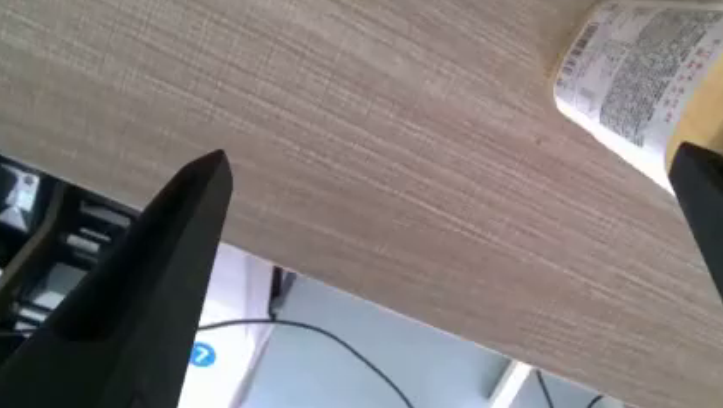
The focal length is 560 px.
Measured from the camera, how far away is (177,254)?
9.5 centimetres

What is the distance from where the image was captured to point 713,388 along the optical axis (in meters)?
0.336

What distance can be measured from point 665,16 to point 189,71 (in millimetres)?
201

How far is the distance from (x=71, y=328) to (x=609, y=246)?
0.906 feet

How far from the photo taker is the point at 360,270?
30.1 centimetres

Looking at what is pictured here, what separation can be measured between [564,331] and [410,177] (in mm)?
133

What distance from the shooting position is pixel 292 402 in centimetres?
126.4

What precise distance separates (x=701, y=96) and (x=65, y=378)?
165mm

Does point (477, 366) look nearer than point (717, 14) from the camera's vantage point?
No

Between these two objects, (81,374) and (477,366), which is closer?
(81,374)

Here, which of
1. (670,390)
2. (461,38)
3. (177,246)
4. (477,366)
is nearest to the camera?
(177,246)

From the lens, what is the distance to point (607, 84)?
20.2cm

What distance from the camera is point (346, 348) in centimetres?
121.4

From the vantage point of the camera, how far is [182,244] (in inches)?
3.85

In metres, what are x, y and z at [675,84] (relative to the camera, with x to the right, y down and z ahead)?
(0.096, -0.036, 0.163)

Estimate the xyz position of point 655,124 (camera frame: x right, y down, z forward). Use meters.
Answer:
(0.093, -0.025, 0.170)

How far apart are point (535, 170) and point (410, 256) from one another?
0.258ft

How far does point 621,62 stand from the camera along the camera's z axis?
196 mm

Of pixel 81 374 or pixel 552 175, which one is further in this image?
pixel 552 175

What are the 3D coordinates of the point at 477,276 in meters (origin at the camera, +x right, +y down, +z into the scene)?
(0.063, 0.039, 0.302)

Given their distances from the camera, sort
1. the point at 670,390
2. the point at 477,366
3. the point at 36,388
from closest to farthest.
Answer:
the point at 36,388
the point at 670,390
the point at 477,366

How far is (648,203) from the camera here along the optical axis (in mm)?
284
